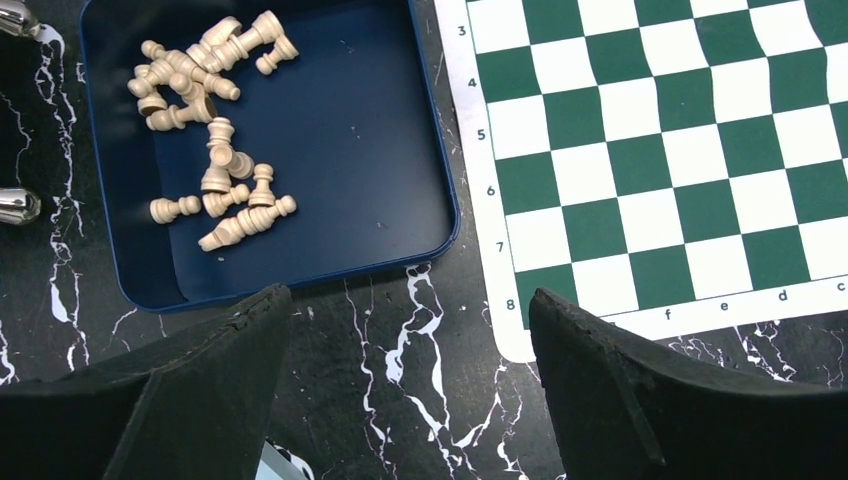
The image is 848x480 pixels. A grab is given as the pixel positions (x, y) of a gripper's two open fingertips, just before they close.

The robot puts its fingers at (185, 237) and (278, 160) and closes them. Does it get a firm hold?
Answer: No

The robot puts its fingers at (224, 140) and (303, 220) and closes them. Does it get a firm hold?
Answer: Yes

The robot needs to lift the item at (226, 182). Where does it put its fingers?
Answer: [[220, 135], [254, 260]]

